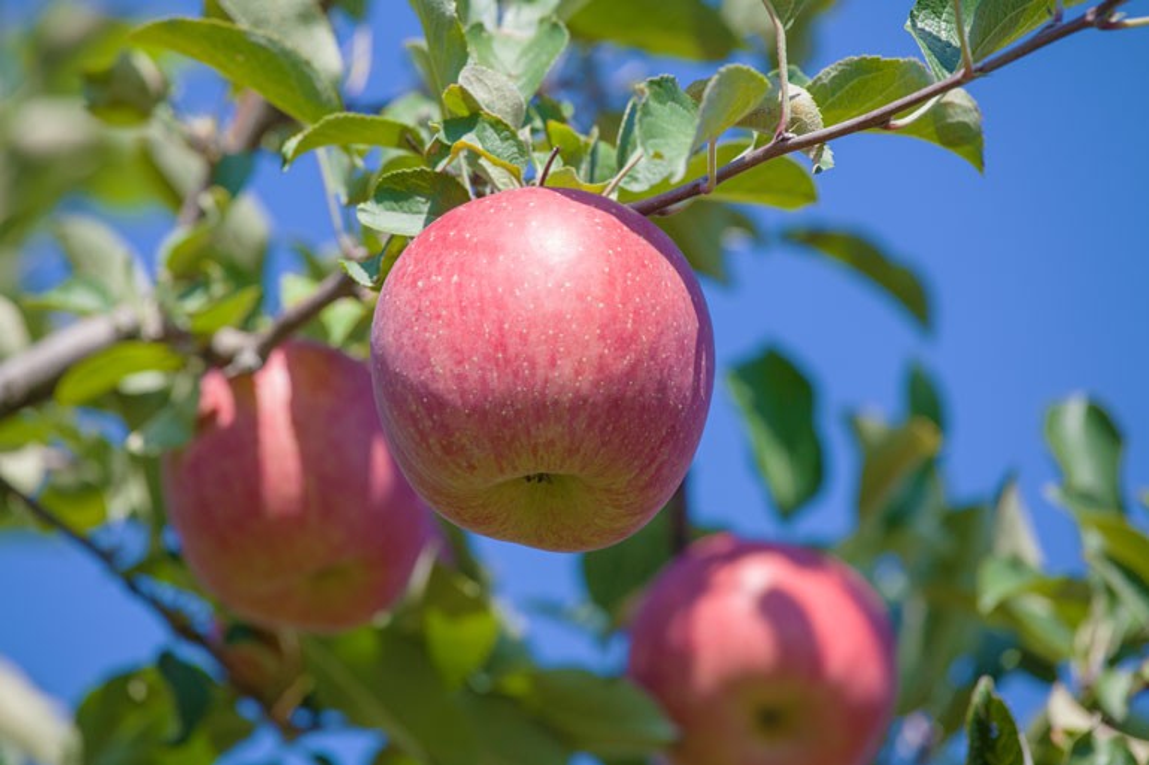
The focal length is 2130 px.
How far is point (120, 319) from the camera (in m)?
0.712
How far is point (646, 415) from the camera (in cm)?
50.7
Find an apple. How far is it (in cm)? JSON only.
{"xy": [542, 366], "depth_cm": 49.9}
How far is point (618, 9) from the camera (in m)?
0.735
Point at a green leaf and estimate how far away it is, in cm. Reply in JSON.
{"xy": [248, 63], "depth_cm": 59.6}
